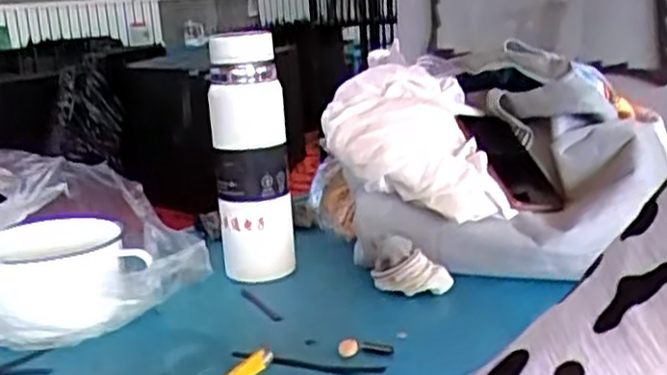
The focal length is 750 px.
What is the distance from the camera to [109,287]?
0.742 metres

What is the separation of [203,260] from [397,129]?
267 millimetres

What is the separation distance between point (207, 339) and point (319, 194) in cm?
35.8

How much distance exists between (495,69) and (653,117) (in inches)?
7.57

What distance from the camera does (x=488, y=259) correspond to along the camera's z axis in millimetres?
826

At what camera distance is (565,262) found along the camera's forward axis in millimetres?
785

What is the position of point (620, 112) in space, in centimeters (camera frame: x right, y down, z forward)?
(33.3, -8.7, 87.6)

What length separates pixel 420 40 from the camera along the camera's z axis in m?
1.083

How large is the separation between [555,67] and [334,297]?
35.2cm

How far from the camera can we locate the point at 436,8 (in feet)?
3.489

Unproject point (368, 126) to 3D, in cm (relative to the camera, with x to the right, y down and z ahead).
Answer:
(4.0, -7.0, 86.7)

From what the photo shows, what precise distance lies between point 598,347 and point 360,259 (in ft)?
2.363

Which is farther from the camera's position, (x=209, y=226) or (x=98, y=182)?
(x=209, y=226)

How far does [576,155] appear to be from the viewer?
0.867m

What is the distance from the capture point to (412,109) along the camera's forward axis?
0.898 meters

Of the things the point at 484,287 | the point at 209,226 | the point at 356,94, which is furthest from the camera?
the point at 209,226

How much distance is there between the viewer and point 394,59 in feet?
3.349

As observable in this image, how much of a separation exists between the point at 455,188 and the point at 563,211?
0.458ft

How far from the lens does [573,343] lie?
0.617 feet

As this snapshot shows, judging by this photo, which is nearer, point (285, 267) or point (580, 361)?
point (580, 361)

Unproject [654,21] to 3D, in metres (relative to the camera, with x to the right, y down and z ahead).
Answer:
(0.375, -0.194, 0.881)

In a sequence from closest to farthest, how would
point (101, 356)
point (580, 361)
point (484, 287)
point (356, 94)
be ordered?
1. point (580, 361)
2. point (101, 356)
3. point (484, 287)
4. point (356, 94)
